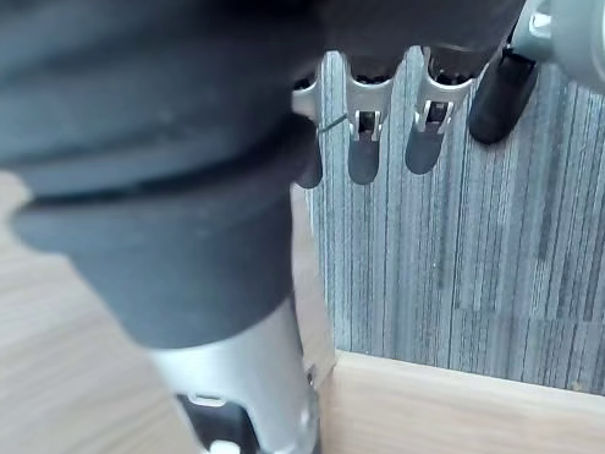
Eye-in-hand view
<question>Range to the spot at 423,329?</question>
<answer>~0.603 m</answer>
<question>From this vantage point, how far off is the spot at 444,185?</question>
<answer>~0.562 m</answer>
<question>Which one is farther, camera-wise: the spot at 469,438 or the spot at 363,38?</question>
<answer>the spot at 469,438</answer>
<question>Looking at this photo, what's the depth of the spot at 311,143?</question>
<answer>~0.062 m</answer>
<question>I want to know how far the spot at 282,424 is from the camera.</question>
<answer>~0.065 m</answer>
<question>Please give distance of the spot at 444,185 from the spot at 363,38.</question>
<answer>~0.534 m</answer>
